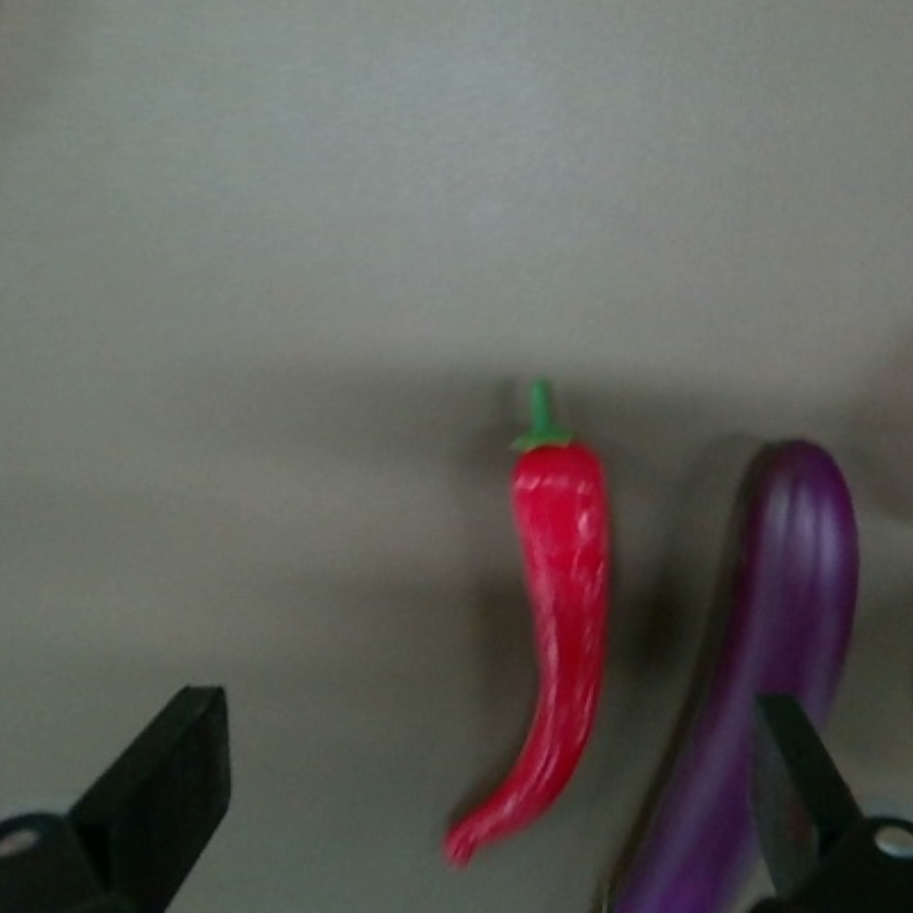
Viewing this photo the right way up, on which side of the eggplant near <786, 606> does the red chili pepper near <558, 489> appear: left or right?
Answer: left
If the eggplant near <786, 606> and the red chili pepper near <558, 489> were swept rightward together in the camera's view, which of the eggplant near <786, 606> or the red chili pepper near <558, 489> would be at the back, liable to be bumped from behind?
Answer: the red chili pepper
